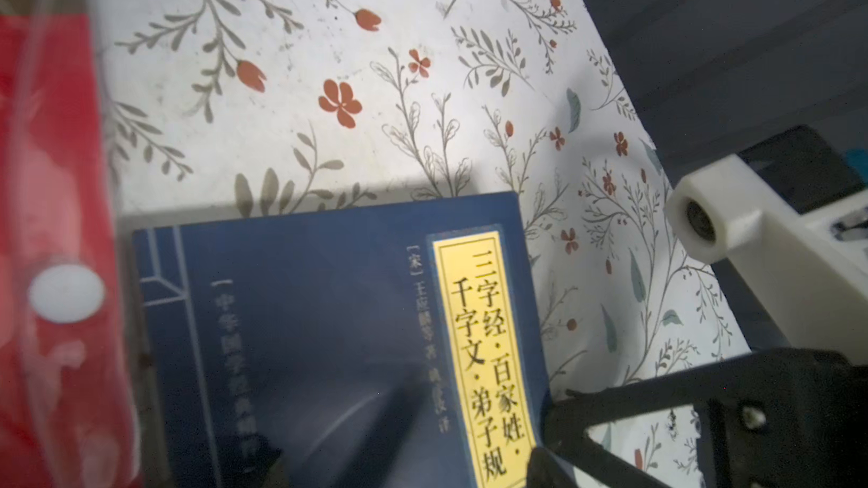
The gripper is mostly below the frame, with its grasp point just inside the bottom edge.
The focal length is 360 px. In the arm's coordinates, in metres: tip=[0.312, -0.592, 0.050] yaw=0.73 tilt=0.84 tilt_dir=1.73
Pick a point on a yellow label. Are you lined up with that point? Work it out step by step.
Yellow label: at (469, 258)
Where the gripper would land if lowered vertically: (369, 454)
Offset right in the image: about 0.036 m
Offset up in the image: about 0.060 m
Image right, in the arm's axes = (cos(yaw), sin(yaw)) = (cos(0.73), sin(0.73)) = (0.745, 0.667)
Image up, in the arm's axes = (-sin(yaw), cos(yaw)) = (-0.667, 0.745)
Move = offset right * image right + offset up * image up = 0.036 * (0.745, 0.667) + 0.060 * (-0.667, 0.745) = (-0.013, 0.069) m
Target = tip + move = (0.312, -0.592) + (-0.013, 0.069) = (0.299, -0.523) m
Distance to move = sqrt((-0.013)^2 + 0.069^2) = 0.070 m
Lined up (within 0.02 m)? 0.070 >= 0.02, so no
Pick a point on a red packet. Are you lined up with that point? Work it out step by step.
Red packet: at (18, 469)
Where the gripper would land if lowered vertically: (369, 454)
Offset right in the image: about -0.078 m
Offset up in the image: about 0.007 m (measured in the arm's xy plane; from this camera angle, the point appears below the landing spot)
Image right, in the arm's axes = (cos(yaw), sin(yaw)) = (cos(0.73), sin(0.73)) = (0.745, 0.667)
Image up, in the arm's axes = (-sin(yaw), cos(yaw)) = (-0.667, 0.745)
Move = offset right * image right + offset up * image up = -0.078 * (0.745, 0.667) + 0.007 * (-0.667, 0.745) = (-0.063, -0.047) m
Target = tip + move = (0.312, -0.592) + (-0.063, -0.047) = (0.249, -0.639) m
Distance to move = sqrt((-0.063)^2 + (-0.047)^2) = 0.079 m
Lined up (within 0.02 m)? 0.079 >= 0.02, so no
